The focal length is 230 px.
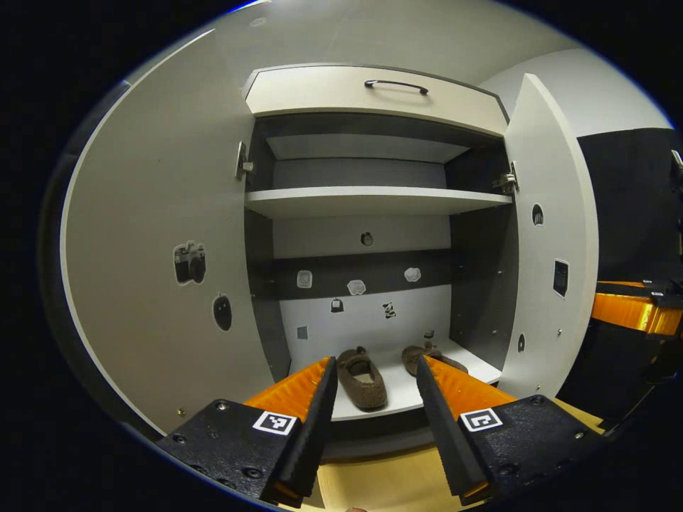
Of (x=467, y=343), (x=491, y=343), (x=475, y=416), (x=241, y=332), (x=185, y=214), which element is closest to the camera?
(x=475, y=416)

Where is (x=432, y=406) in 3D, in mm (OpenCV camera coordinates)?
(42, 86, 83)

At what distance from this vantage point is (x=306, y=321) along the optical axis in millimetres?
574

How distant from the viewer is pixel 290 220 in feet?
1.826

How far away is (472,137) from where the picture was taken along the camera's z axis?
33.6 cm

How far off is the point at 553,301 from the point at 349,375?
0.405 m

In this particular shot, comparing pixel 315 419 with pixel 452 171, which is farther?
pixel 452 171

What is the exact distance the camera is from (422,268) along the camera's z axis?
58.2 cm

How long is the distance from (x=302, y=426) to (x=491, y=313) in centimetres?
49.1

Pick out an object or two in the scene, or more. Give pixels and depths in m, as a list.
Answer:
- shoe cabinet (375, 89): 0.285 m

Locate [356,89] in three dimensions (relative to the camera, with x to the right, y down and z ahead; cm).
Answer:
(1.0, -31.3, 28.3)

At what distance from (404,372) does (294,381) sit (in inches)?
18.07

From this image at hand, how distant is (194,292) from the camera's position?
0.158 metres

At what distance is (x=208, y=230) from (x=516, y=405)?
0.849 ft

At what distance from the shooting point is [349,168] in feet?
1.819

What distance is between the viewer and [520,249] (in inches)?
12.28

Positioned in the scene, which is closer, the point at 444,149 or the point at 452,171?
the point at 444,149

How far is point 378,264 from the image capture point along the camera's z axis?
575 millimetres
